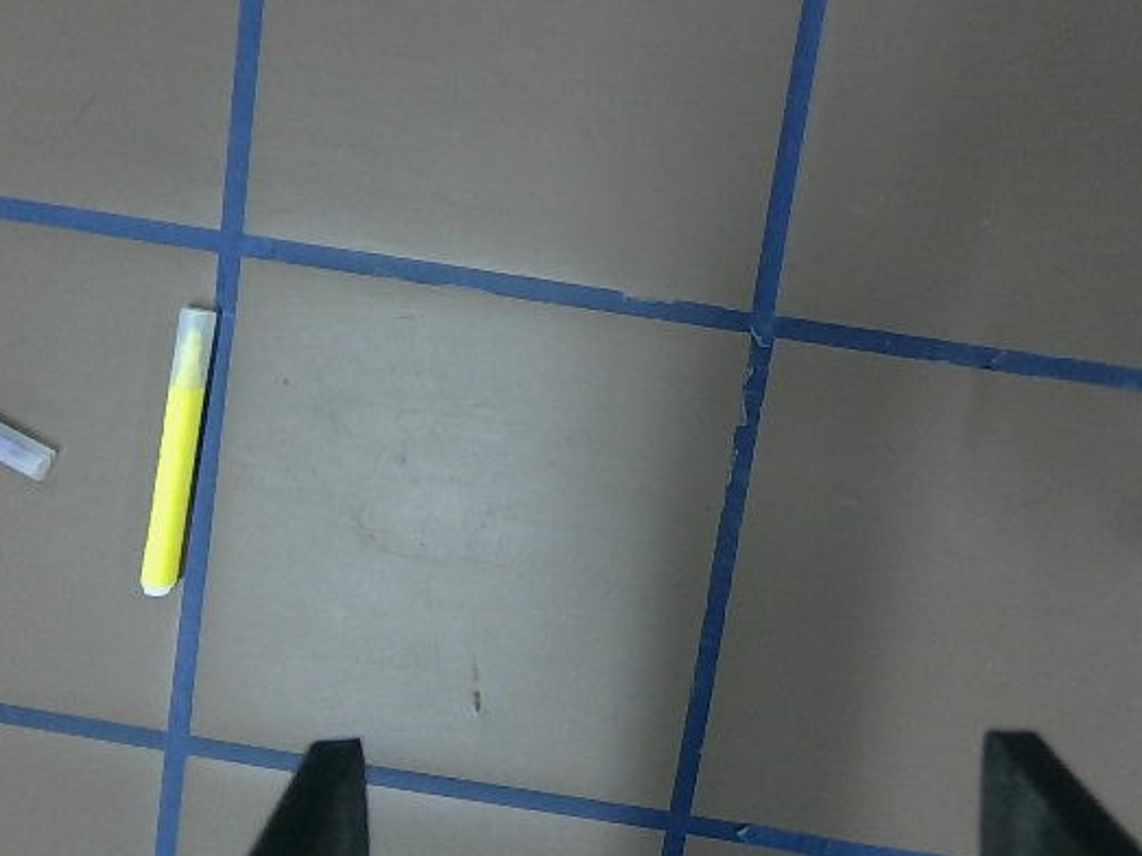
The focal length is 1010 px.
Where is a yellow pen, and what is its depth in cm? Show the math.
Position in the image: (162, 553)
Edge pixels: (157, 594), (198, 308)
Span in the image = sqrt((198 - 157)^2 + (594 - 308)^2) = 289 px
Real span ≈ 13.3 cm
Distance = focal length * real span / span in the image = 1010 * 13.3 / 289 = 46.5 cm
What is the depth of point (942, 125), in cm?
43.6
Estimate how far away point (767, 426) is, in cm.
45.5
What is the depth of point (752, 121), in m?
0.439
